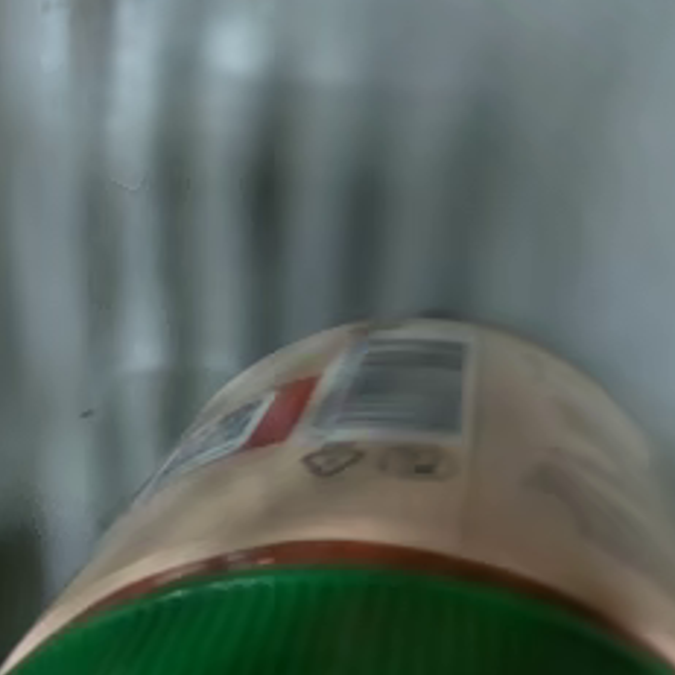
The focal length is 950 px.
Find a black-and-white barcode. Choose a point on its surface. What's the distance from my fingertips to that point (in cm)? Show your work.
Where the fingertips would meet: at (454, 656), depth ~ 9.5 cm
Black-and-white barcode: at (398, 395), depth ~ 9.0 cm
Ahead = object depth - fingertip depth = 9.0 - 9.5 = -0.5 cm
Right of the fingertips ~ -0.5 cm
Down from the fingertips ~ -2.7 cm
Straight-line distance = sqrt(ahead**2 + right**2 + down**2) = sqrt((-0.5)**2 + (-0.5)**2 + (-2.7)**2) = 2.8 cm
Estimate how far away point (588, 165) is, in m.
0.115
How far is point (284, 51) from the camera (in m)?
0.113
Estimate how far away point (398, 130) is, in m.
0.115
